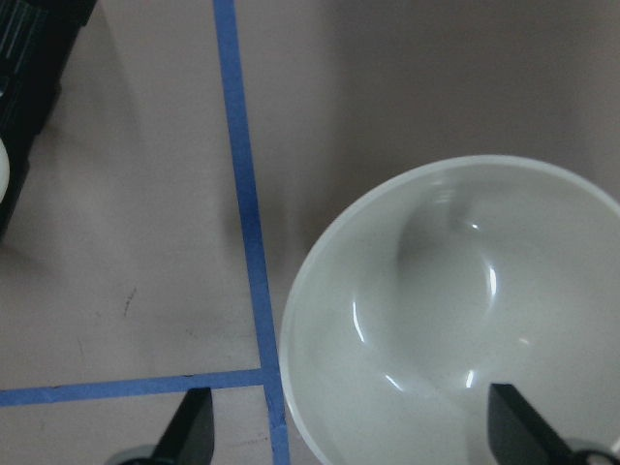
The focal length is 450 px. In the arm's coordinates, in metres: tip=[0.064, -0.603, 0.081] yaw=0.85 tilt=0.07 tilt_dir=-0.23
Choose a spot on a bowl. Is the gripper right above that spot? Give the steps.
Bowl: at (468, 276)
Spot straight below the gripper: (332, 315)
Offset right in the picture ≈ 0.071 m
Offset up in the picture ≈ 0.020 m
Picture right, in the arm's axes = (cos(yaw), sin(yaw)) = (cos(0.85), sin(0.85)) = (0.660, 0.751)
Picture up, in the arm's axes = (-sin(yaw), cos(yaw)) = (-0.751, 0.660)
Move = offset right * picture right + offset up * picture up = 0.071 * (0.660, 0.751) + 0.020 * (-0.751, 0.660) = (0.032, 0.067) m
Target = tip + move = (0.064, -0.603) + (0.032, 0.067) = (0.096, -0.536) m
Length of the move = sqrt(0.032^2 + 0.067^2) = 0.074 m
Lined up (within 0.02 m)? 0.074 >= 0.02, so no
